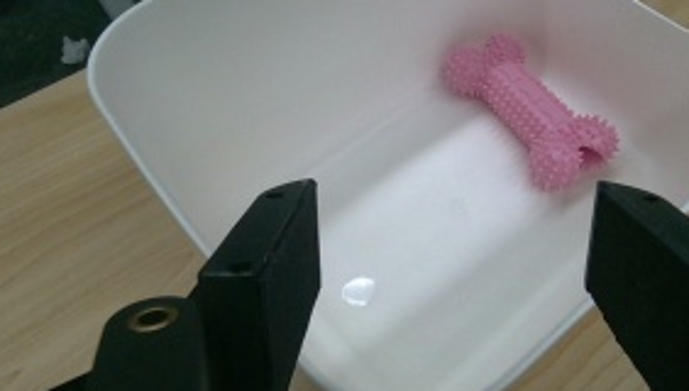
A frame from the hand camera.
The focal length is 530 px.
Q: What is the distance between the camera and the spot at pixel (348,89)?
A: 31.1cm
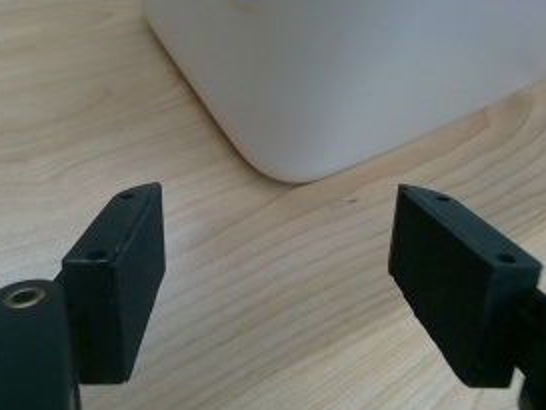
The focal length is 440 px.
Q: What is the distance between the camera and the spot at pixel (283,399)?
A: 17.5cm
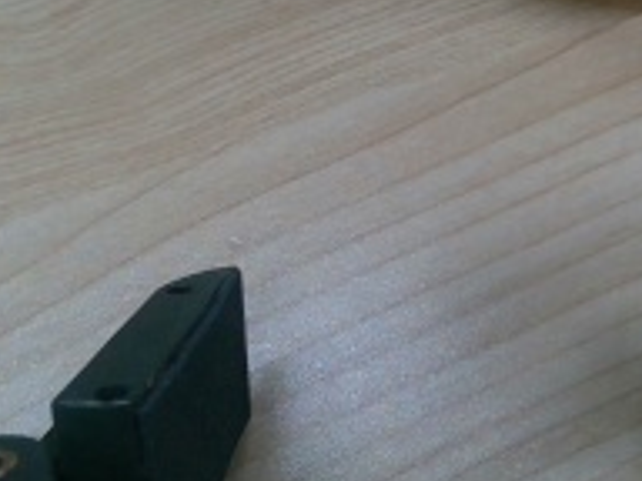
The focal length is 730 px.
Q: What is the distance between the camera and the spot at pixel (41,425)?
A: 11.0cm
